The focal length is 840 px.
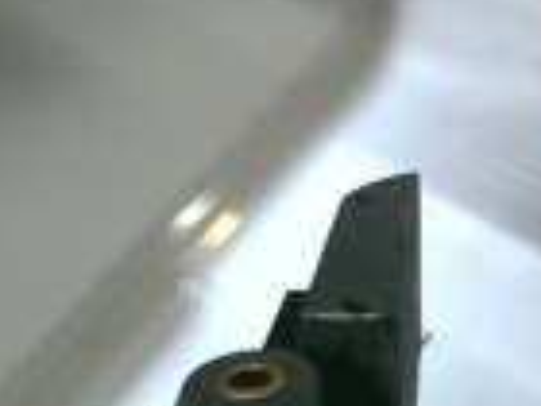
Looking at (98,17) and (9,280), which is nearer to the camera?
(9,280)

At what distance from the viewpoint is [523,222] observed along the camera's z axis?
0.535ft

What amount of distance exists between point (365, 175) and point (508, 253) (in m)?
0.037

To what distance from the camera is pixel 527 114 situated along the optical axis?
0.178m

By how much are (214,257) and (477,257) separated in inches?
2.14

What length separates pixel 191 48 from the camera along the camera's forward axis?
217 millimetres

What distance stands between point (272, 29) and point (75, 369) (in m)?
0.092

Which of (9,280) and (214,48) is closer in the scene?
(9,280)

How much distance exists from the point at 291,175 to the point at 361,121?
0.065 feet

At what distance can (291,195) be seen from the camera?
7.24 inches

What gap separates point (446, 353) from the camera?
0.502 ft

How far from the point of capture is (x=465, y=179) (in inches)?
6.81

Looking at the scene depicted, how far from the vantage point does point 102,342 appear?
176 millimetres

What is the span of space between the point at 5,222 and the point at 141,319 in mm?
43

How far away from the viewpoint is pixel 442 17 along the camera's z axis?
20.1 cm

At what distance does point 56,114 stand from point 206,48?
38mm

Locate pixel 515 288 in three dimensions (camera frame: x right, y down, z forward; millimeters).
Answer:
(47, 16, 156)

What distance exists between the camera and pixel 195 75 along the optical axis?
0.691 feet

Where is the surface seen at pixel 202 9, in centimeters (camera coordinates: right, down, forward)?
(-1.6, -5.0, 22.4)

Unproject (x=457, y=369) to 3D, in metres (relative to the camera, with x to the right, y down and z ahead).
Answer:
(0.034, 0.030, 0.150)
